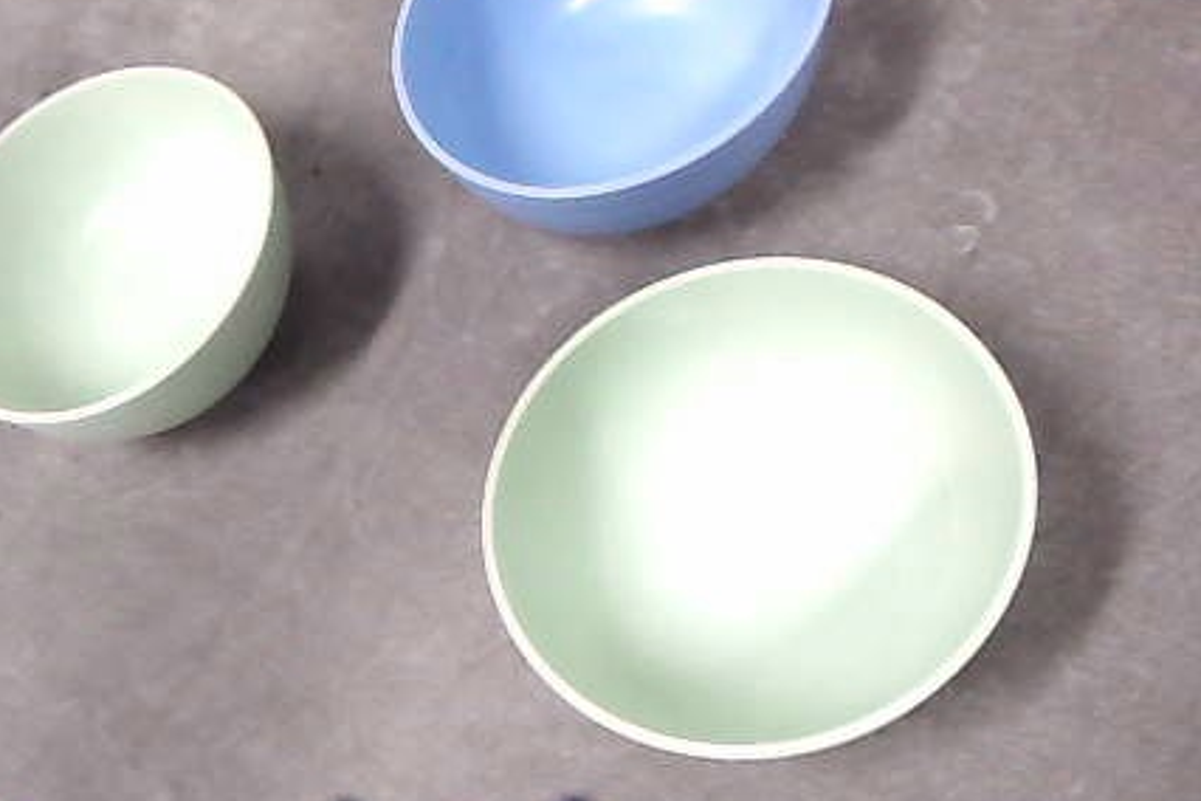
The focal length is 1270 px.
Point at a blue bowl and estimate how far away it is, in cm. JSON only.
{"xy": [616, 52], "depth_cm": 44.3}
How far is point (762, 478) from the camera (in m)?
0.373
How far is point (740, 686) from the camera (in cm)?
34.4
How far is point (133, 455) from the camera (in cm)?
45.8
